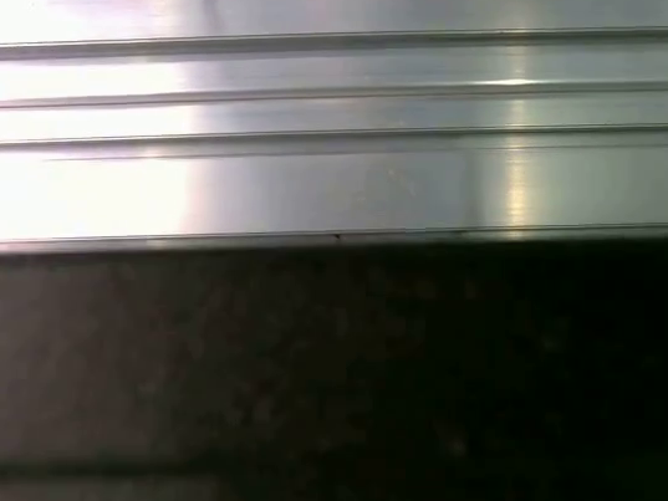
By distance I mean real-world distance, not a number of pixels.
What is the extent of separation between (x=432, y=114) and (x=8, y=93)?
16.9cm

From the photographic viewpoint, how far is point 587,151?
0.188m

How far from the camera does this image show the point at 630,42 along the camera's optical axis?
0.190 metres

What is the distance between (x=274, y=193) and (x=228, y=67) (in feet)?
0.176

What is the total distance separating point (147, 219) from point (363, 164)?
8.7 centimetres

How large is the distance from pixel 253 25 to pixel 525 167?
0.398ft

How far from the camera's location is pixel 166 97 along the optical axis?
19.5 centimetres

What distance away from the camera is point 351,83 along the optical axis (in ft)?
0.633

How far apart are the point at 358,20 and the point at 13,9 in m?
0.139

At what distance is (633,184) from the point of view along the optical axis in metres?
0.186

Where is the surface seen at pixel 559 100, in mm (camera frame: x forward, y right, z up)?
(190, 89, 59)

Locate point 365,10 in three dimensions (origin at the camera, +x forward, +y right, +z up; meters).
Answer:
(0.194, 0.012, 0.096)

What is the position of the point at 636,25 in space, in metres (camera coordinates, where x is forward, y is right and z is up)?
(0.190, 0.121, 0.090)

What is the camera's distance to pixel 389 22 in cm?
19.4

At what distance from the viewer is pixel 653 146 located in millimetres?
187

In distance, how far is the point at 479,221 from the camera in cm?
18.7

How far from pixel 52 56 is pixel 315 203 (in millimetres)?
121

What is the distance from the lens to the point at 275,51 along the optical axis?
0.638ft
